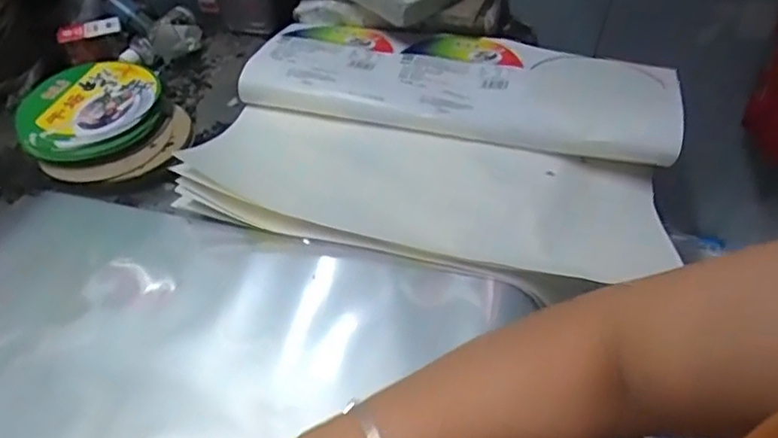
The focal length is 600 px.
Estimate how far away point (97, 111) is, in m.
0.654
